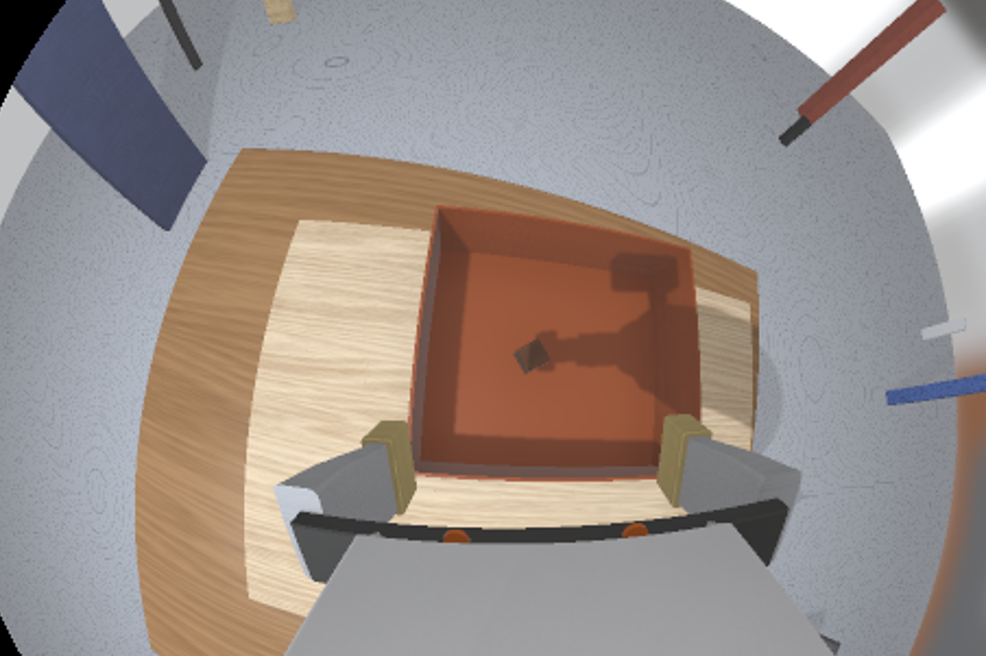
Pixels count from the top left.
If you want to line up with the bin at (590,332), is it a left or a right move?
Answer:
right
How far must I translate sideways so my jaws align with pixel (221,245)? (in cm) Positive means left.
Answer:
+35.7
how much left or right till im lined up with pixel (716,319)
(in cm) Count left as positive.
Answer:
-23.0
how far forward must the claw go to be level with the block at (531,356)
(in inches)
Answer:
8.3
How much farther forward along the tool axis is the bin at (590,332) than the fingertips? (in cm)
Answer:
25.4
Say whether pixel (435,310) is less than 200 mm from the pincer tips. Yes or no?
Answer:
No.
